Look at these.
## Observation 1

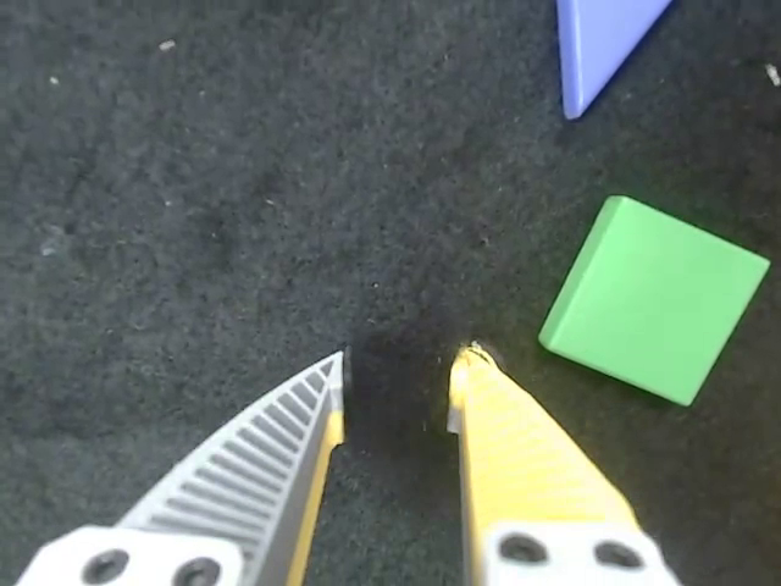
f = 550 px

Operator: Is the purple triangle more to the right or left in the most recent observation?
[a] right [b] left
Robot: [a]
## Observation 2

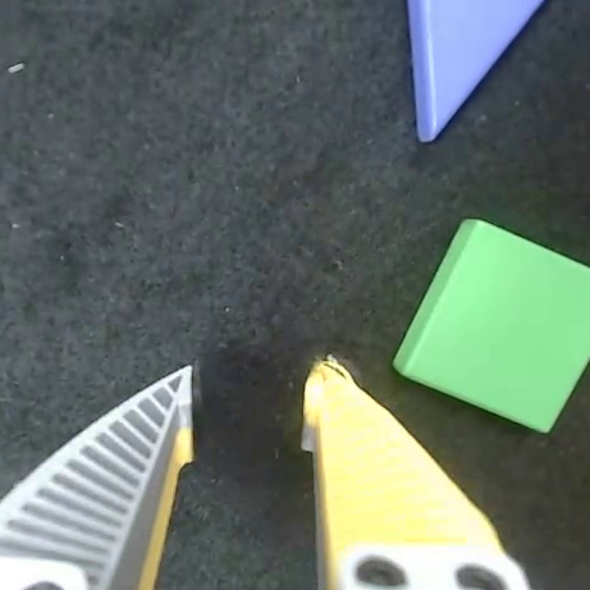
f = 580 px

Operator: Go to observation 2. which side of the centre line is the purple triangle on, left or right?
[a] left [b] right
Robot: [b]
